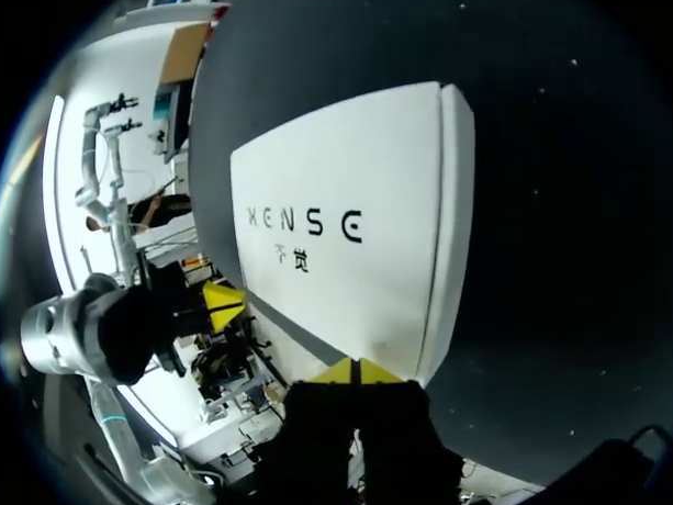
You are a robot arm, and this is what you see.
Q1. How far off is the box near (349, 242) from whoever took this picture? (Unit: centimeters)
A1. 10.0 centimetres.

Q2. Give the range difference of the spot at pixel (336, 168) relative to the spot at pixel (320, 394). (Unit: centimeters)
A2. 2.6 centimetres.

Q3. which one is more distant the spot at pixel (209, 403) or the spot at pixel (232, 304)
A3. The spot at pixel (209, 403).

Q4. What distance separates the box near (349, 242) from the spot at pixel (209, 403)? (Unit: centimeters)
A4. 357.9 centimetres.

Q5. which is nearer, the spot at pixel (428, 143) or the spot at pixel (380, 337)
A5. The spot at pixel (428, 143).

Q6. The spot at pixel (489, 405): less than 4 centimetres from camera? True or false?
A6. False.

